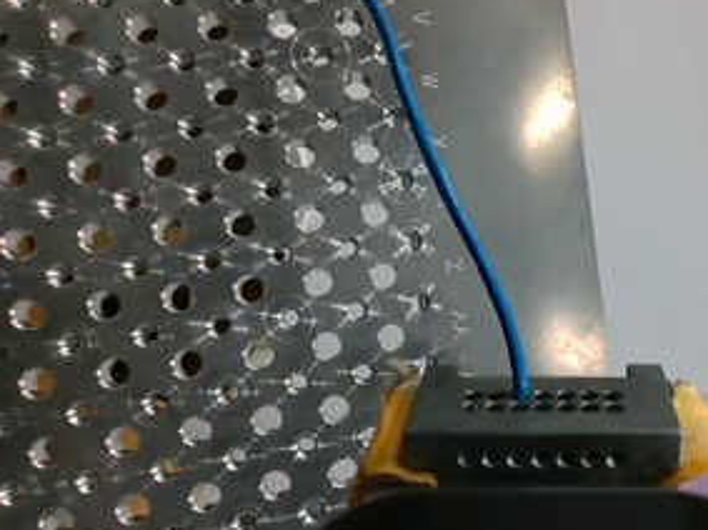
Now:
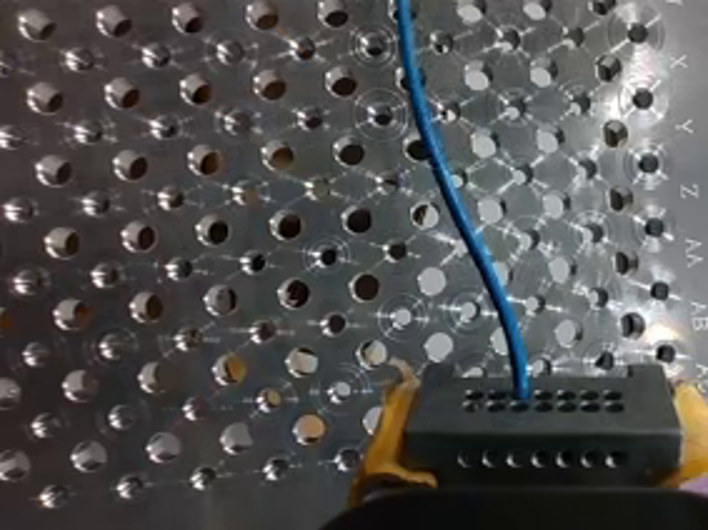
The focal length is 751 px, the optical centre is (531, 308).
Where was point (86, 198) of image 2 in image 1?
out of view
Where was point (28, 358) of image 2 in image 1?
out of view
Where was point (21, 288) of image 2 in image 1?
out of view
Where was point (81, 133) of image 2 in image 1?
out of view
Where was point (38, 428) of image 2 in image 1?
out of view
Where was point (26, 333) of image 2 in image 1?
out of view
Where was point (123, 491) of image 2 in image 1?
out of view
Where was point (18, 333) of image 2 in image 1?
out of view
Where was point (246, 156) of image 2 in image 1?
out of view
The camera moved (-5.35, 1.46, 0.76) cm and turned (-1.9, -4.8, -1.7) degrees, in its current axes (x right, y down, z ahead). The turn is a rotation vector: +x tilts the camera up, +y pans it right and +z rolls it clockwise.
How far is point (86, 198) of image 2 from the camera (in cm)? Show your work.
Same point in image 1: out of view, so can't triangulate
Depth by eye: about 21.0 cm
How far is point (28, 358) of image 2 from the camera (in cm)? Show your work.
Same point in image 1: out of view, so can't triangulate
Depth by eye: about 20.8 cm
